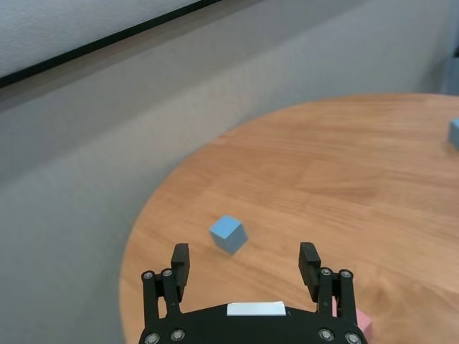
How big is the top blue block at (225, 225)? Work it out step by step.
True span ≈ 2.9 cm
Endpoints: (216, 234), (233, 218)
Span in the image = √((233 − 216)² + (234 − 218)²) = 23 px
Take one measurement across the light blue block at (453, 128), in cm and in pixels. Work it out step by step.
True span ≈ 3.2 cm
Endpoints: (453, 120), (453, 144)
Span in the image = 144 − 120 = 24 px
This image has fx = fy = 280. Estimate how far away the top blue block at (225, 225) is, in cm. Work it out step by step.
Depth = focal length × true span / span in the image = 280 × 2.9 / 23 = 35.3 cm
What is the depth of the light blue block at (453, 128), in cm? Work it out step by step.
Depth = focal length × true span / span in the image = 280 × 3.2 / 24 = 37.3 cm
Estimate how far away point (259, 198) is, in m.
0.406
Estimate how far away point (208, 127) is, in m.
0.590
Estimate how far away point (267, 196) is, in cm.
40.5
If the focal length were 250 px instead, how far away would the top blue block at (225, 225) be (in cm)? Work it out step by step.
Depth = focal length × true span / span in the image = 250 × 2.9 / 23 = 31.5 cm
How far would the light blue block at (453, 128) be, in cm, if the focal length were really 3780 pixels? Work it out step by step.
Depth = focal length × true span / span in the image = 3780 × 3.2 / 24 = 504.0 cm
